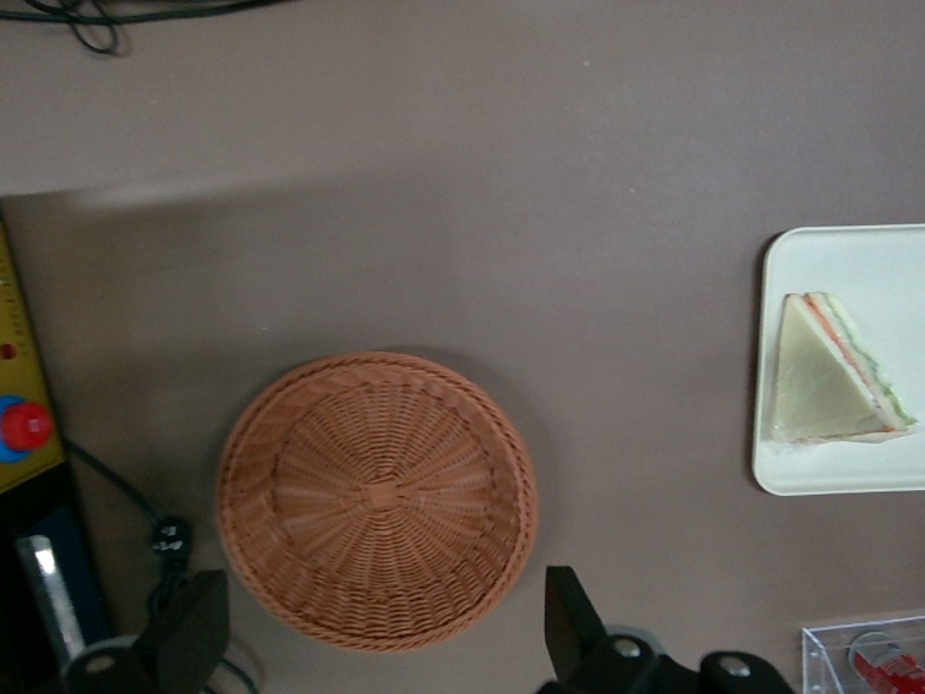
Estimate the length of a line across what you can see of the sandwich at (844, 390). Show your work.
Actual size: about 12.8 cm
Edges: (844, 308), (844, 440)
Size in pixels = 440 - 308 = 132 px
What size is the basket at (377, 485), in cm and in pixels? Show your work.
Actual size: about 28.9 cm
Edges: (220, 502), (536, 502)
Size in pixels = 536 - 220 = 316 px
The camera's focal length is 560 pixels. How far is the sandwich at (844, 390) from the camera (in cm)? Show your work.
Depth = focal length * actual size / size in pixels = 560 * 12.8 / 132 = 54.3 cm
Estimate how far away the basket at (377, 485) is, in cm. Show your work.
Depth = focal length * actual size / size in pixels = 560 * 28.9 / 316 = 51.2 cm
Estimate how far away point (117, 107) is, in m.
0.50
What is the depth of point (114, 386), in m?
0.54
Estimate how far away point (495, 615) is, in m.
0.59
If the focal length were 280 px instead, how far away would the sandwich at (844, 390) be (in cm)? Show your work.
Depth = focal length * actual size / size in pixels = 280 * 12.8 / 132 = 27.2 cm
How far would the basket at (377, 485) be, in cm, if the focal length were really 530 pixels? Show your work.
Depth = focal length * actual size / size in pixels = 530 * 28.9 / 316 = 48.5 cm
